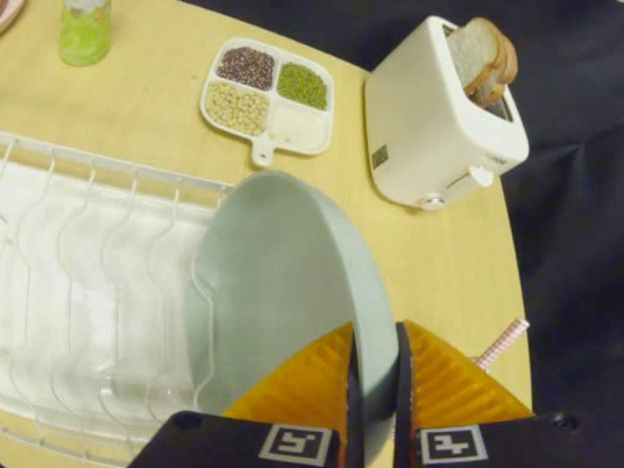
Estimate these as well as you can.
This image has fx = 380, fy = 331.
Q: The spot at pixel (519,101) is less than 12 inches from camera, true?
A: No
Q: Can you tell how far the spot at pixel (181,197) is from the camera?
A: About 345 millimetres
